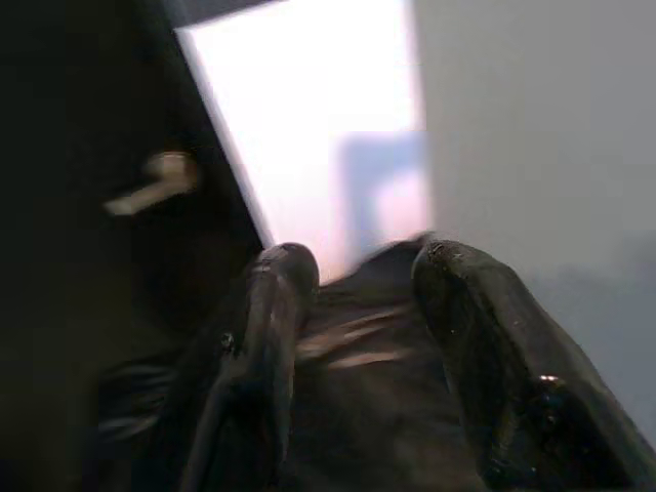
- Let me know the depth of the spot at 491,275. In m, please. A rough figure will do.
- 0.07 m
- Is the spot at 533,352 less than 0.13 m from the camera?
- yes
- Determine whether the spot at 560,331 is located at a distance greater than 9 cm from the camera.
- no
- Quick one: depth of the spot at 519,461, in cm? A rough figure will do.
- 6 cm
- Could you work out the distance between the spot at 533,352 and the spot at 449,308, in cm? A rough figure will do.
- 2 cm
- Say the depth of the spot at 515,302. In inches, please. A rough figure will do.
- 3 in
